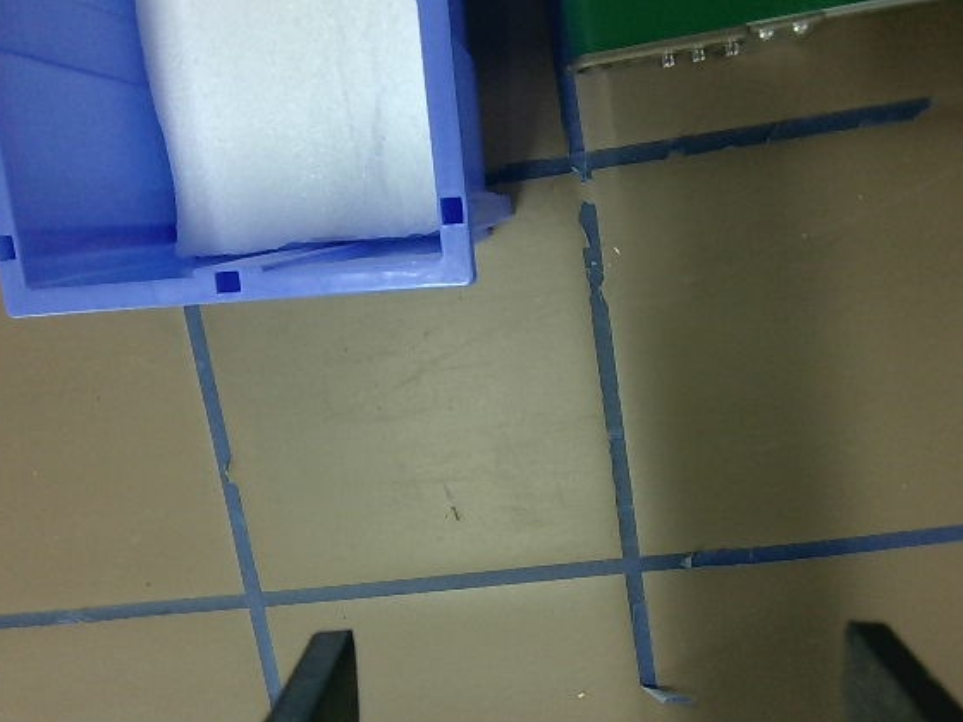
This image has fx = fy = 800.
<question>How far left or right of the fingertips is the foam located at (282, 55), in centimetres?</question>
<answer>left 13.9 centimetres</answer>
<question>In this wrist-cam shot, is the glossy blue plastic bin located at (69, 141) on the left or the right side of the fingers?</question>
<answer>left</answer>
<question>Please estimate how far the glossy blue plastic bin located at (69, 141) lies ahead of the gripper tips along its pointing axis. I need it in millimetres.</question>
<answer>roughly 211 millimetres</answer>
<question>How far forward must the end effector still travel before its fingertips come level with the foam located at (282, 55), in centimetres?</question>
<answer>roughly 26.1 centimetres</answer>
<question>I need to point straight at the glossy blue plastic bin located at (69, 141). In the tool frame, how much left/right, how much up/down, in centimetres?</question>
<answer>left 22.1 centimetres, up 13.3 centimetres</answer>
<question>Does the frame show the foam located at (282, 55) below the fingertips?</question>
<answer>no</answer>
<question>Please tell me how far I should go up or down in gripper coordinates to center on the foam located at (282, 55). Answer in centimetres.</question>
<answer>up 18.2 centimetres</answer>
